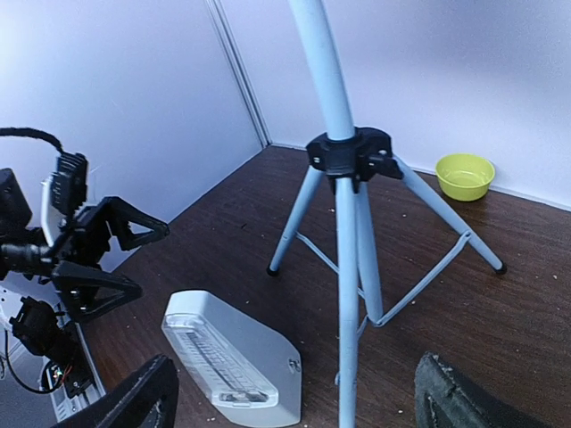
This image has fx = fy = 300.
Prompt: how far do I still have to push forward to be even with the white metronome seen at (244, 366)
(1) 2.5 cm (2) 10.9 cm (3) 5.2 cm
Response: 2

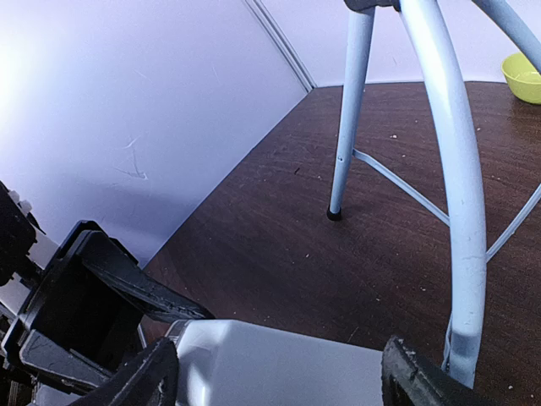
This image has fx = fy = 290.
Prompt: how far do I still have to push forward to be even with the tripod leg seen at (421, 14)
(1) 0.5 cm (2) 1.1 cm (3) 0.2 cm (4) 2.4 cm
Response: 4

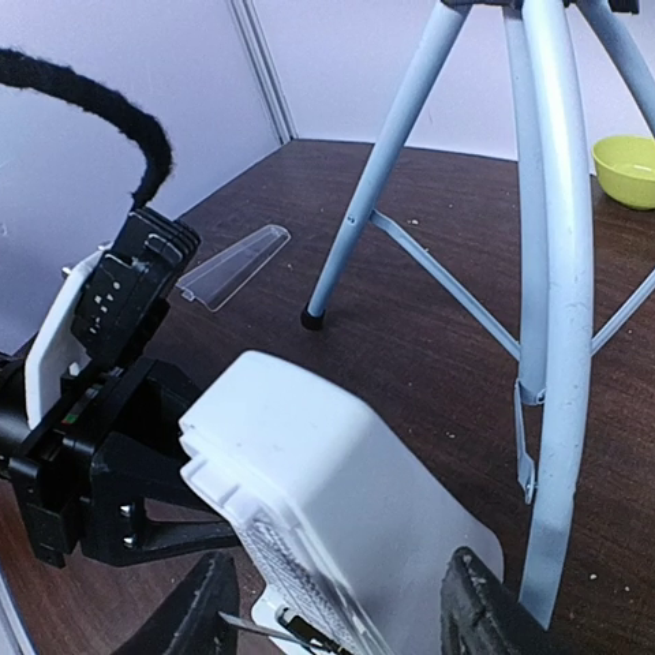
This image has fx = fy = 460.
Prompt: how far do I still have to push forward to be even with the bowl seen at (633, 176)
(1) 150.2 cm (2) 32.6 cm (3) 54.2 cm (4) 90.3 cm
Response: 2

